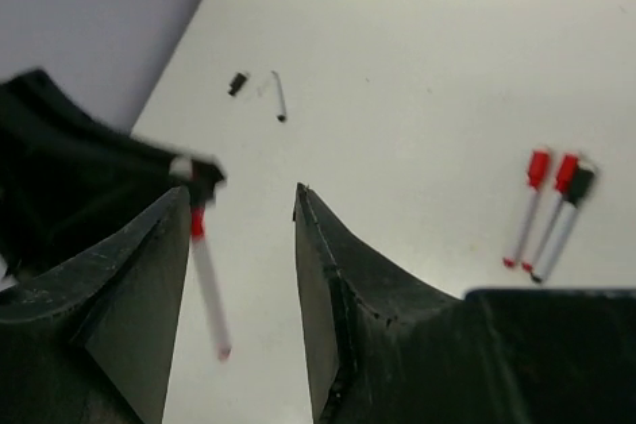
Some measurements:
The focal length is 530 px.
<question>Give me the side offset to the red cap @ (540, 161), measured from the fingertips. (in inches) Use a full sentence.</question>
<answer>The off-center distance of the red cap @ (540, 161) from the gripper centerline is 10.0 in to the right.</answer>
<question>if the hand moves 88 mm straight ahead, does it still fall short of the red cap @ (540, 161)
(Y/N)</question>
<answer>Y</answer>
